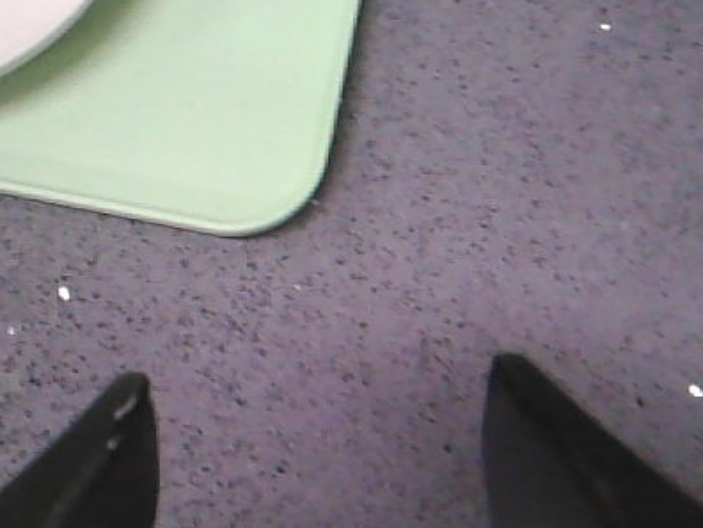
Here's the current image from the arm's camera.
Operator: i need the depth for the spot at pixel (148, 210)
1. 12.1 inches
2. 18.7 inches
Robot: 1
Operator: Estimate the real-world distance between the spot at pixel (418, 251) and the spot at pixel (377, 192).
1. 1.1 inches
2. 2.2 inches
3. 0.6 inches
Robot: 1
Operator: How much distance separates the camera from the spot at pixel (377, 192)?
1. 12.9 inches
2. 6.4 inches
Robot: 1
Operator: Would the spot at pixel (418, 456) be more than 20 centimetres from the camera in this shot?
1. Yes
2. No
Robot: 1
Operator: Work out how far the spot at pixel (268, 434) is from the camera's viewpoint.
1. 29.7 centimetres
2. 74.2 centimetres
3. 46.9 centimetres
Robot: 1
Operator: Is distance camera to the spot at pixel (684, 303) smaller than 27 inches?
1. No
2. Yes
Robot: 2
